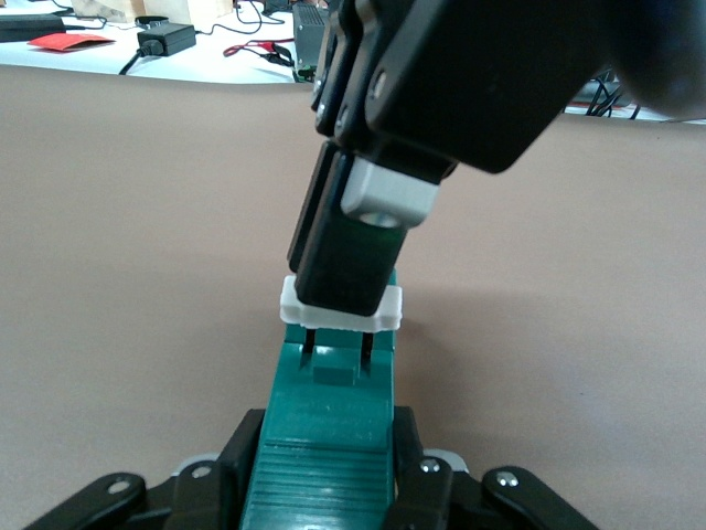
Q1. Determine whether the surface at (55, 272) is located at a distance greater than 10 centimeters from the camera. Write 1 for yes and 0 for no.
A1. 1

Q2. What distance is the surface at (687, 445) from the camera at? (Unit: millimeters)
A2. 171 millimeters

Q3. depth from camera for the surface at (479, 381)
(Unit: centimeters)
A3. 19.0 centimeters

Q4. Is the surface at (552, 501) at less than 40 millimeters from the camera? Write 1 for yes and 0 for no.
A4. 0

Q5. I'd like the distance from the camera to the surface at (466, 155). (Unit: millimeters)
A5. 91 millimeters

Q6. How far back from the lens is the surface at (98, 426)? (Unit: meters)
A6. 0.162 meters

